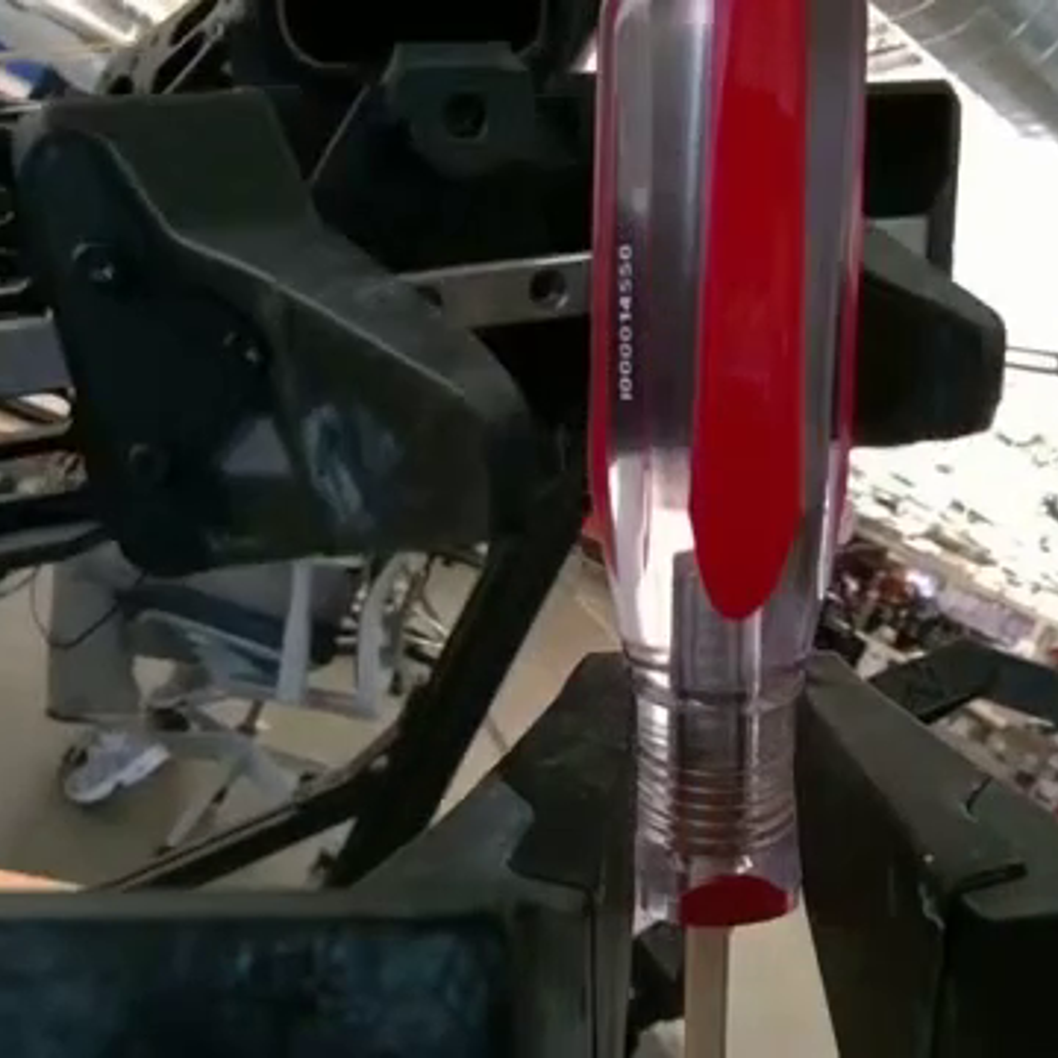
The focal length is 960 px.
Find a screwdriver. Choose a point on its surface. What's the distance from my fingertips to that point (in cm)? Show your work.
Where the fingertips would meet: at (723, 703), depth ≈ 11.0 cm
Screwdriver: at (730, 74), depth ≈ 7.1 cm
Forward = object depth − fingertip depth = 7.1 − 11.0 = -3.9 cm
Right of the fingertips ≈ -0.3 cm
Down from the fingertips ≈ -5.4 cm
Distance = √(forward² + right² + down²) = √((-3.9)² + (-0.3)² + (-5.4)²) = 6.7 cm
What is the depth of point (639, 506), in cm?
8.4
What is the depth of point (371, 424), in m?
0.10
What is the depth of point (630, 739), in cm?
8.8
